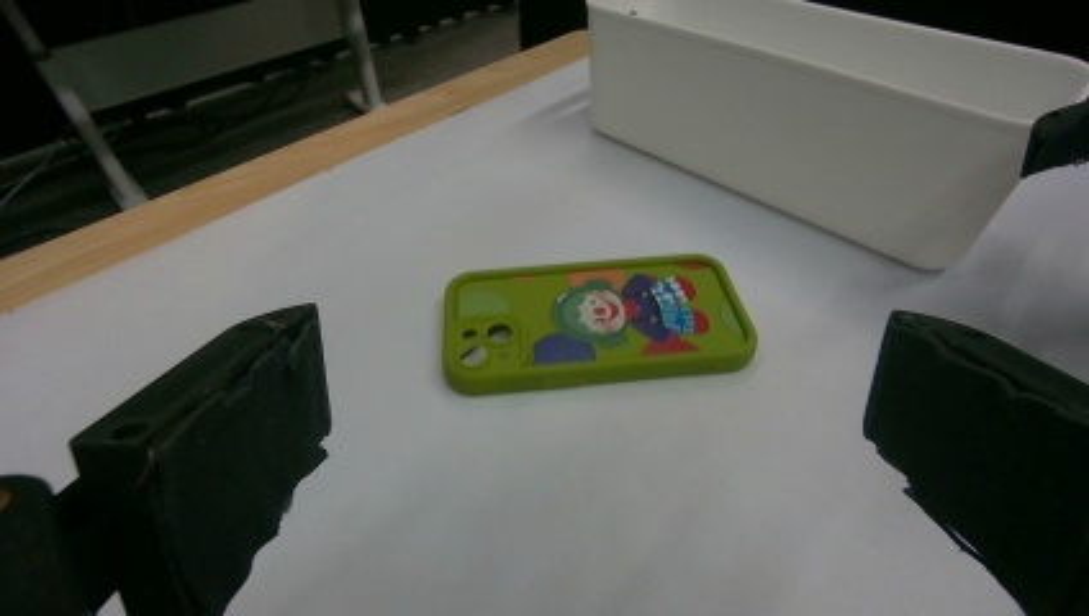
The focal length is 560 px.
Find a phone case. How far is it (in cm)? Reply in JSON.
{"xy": [625, 319], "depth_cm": 27.8}
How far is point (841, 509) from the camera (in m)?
0.218
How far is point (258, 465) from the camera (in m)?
0.073
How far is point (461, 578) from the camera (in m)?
0.202
